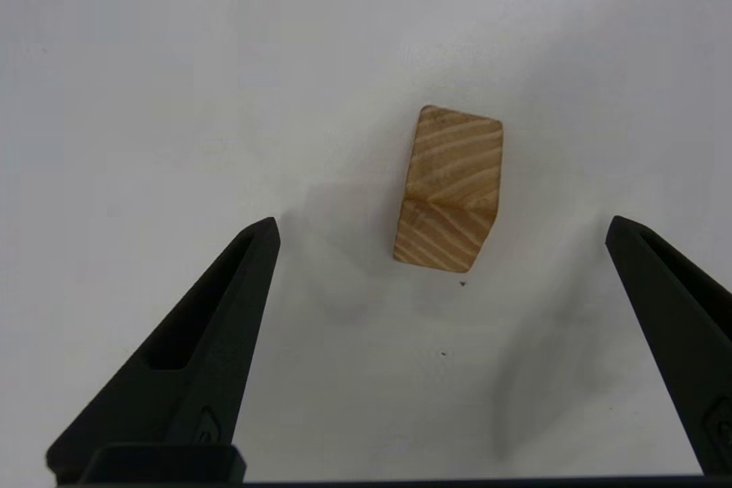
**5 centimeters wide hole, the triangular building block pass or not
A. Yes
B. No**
A.

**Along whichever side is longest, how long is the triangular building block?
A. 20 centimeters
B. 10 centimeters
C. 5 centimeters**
C.

